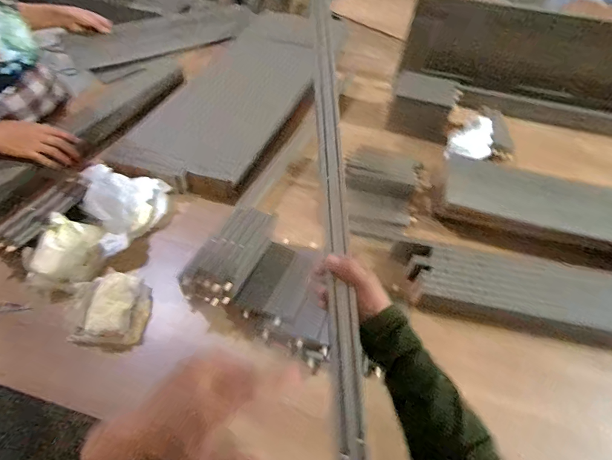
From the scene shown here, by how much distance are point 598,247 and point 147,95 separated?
114.2cm

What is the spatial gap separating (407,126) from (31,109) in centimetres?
95.6

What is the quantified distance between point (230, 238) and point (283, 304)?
0.15 meters

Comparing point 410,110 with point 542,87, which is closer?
point 410,110

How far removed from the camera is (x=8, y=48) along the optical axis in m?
0.74

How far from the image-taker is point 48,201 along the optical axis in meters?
0.65

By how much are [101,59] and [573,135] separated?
62.73 inches

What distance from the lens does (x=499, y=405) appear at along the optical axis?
2.258ft

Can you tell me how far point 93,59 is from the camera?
117.3 cm

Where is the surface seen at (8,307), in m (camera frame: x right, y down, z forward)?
(-0.525, 0.137, 0.620)

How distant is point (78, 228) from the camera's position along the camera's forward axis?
0.64m

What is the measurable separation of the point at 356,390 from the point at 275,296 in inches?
11.22

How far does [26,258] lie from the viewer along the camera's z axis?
0.62m

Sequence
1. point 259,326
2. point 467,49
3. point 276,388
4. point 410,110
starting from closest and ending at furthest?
point 276,388, point 259,326, point 410,110, point 467,49

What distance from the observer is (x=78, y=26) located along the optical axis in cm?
108.1

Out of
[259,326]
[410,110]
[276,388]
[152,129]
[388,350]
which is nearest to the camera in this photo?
[388,350]

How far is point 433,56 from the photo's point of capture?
1132 mm

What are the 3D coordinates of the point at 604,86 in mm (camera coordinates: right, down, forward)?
(910, -436, 1070)

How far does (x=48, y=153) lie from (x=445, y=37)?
1.13 meters

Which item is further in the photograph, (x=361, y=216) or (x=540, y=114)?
(x=540, y=114)

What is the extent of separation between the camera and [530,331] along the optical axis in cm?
71.1

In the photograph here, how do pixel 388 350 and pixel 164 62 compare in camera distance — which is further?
pixel 164 62

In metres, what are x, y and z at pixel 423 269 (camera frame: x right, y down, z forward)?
(0.224, 0.076, 0.671)
